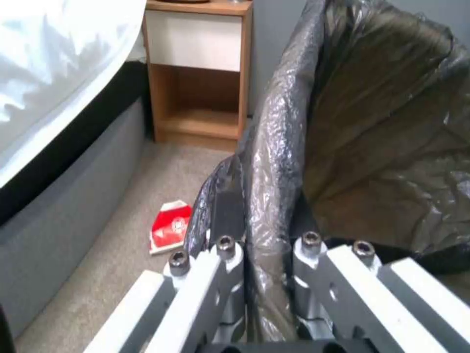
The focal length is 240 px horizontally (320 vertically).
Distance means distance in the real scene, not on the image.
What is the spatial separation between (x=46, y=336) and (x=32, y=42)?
43.7cm

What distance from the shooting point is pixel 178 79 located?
4.121 feet

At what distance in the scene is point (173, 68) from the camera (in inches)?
46.33

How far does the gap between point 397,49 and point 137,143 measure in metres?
0.90

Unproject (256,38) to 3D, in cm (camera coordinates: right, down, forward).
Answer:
(10.5, -50.6, 114.8)

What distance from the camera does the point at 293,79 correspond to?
134 millimetres

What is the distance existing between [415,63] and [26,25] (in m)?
0.54

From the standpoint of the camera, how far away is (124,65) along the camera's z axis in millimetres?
780

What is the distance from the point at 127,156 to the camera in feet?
2.73

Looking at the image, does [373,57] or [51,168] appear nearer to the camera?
[373,57]

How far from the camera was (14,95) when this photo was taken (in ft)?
1.24

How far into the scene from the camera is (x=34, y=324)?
1.694 feet

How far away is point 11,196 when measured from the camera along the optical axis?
41.6 centimetres

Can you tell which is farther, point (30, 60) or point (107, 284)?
point (107, 284)

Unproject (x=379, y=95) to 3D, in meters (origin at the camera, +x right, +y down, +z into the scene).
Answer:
(0.123, -0.052, 0.200)

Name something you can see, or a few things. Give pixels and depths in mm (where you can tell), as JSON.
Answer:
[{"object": "red packet", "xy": [170, 227], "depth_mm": 696}, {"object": "crinkled liner", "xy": [279, 156]}]

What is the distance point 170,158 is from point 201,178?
167 mm

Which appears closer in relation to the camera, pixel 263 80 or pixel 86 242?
pixel 86 242
